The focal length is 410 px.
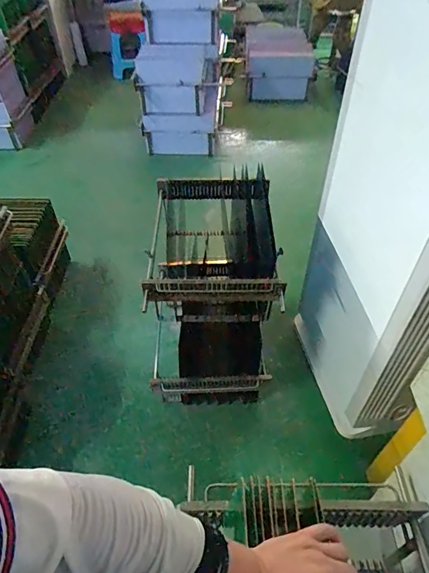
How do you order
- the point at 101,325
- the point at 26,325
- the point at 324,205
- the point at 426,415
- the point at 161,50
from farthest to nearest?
1. the point at 161,50
2. the point at 101,325
3. the point at 26,325
4. the point at 324,205
5. the point at 426,415

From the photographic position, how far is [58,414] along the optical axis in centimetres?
160.9

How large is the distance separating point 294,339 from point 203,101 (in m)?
1.761

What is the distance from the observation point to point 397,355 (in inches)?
46.32

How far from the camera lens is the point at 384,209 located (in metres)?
1.405

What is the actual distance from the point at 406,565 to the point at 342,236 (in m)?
0.998

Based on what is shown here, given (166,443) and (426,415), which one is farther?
(166,443)

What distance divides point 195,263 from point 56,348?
0.708 meters

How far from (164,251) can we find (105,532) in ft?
4.833

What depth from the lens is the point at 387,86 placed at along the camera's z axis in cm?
111.1

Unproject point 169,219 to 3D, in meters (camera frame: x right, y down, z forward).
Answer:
(-0.180, -0.270, 1.650)

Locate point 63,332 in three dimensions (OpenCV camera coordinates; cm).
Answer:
(-66.6, 20.2, 182.3)

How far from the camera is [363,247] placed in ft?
4.898

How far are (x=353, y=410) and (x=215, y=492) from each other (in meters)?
0.870

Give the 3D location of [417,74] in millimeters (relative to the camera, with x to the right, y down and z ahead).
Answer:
(530, -553, 1079)

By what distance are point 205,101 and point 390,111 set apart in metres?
1.712

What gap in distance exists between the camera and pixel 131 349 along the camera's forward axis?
1.959m

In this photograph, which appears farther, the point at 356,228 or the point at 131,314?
the point at 131,314

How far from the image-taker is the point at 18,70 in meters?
2.423

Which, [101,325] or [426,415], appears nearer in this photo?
[426,415]

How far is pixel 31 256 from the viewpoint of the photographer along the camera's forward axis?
1813mm

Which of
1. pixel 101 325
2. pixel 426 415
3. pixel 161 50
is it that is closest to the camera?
pixel 426 415

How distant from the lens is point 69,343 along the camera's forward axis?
1.821 meters
